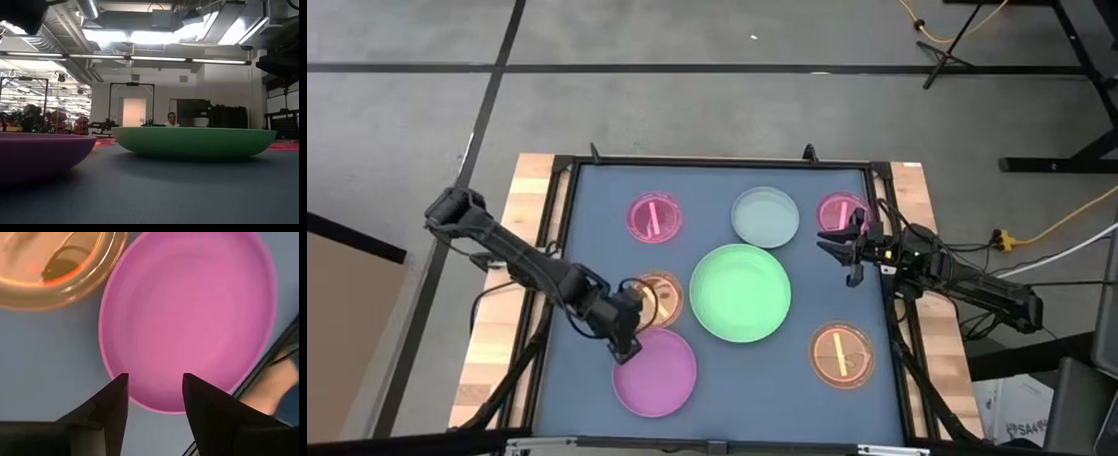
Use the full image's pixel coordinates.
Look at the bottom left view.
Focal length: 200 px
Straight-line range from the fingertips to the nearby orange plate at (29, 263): 0.13 meters.
